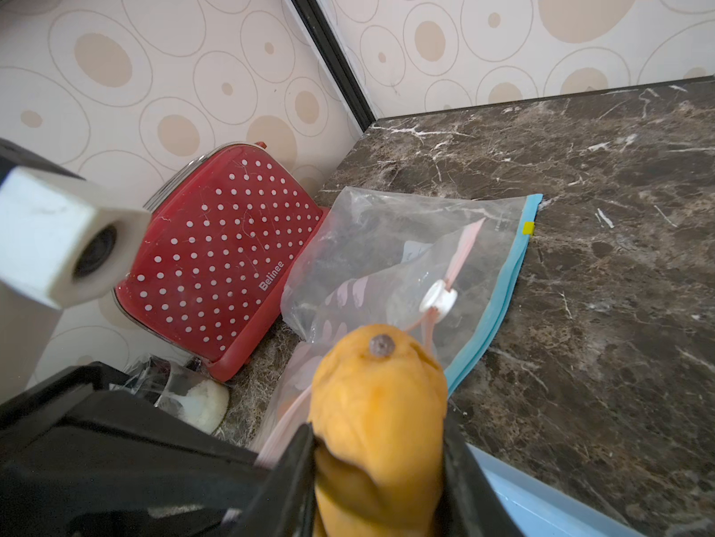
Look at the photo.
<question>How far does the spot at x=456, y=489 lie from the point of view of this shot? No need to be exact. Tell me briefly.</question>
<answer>The depth is 3 inches.</answer>
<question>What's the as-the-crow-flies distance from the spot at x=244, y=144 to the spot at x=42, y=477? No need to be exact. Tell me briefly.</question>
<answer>It comes to 15 inches.</answer>
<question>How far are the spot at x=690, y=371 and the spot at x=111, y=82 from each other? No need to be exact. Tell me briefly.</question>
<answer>Best guess: 27 inches.</answer>
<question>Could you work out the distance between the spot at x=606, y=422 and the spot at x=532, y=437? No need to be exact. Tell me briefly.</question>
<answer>2 inches</answer>
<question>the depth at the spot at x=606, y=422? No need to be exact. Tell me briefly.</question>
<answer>I'd estimate 8 inches.</answer>
